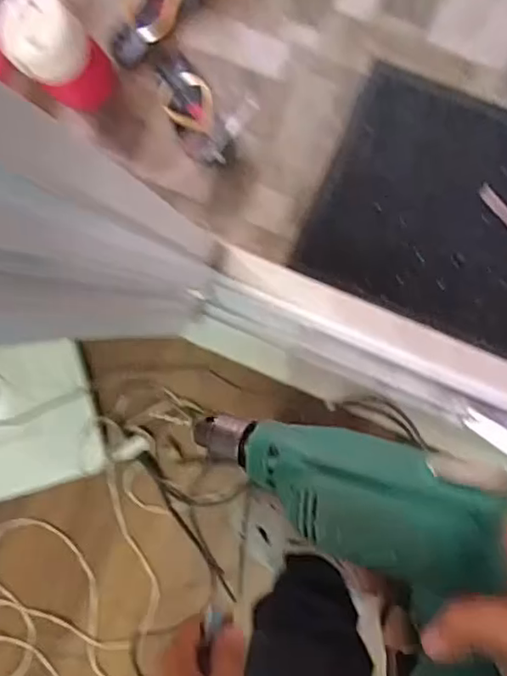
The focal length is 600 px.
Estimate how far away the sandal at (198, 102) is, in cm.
107.5
